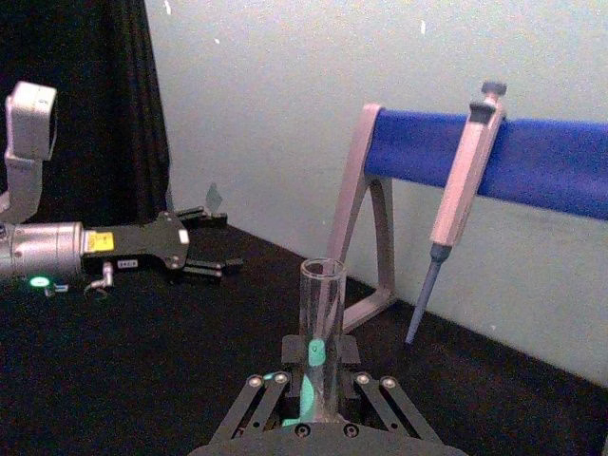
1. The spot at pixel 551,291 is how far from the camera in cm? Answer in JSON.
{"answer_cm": 41.6}
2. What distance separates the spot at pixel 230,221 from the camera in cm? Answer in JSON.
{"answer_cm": 85.1}
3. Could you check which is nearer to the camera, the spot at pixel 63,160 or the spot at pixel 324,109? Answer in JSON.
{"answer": "spot at pixel 324,109"}
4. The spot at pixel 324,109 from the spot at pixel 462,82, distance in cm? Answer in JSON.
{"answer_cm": 21.7}
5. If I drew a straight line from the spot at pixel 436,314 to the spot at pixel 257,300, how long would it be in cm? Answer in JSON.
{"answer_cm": 25.4}
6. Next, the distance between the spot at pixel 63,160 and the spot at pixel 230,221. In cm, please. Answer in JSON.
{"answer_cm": 43.2}
